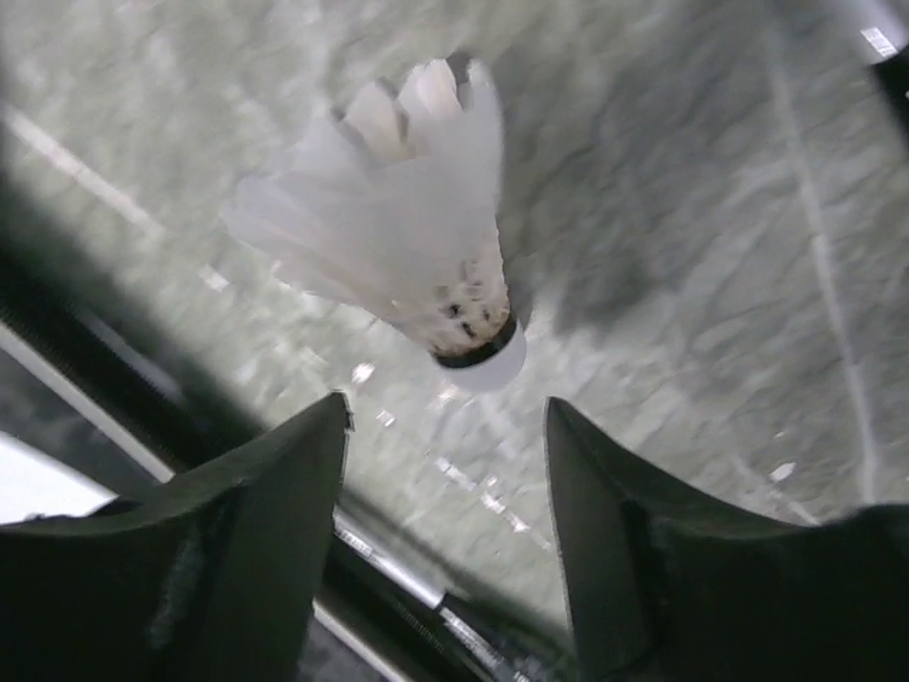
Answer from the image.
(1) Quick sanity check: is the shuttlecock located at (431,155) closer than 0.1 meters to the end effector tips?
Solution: Yep.
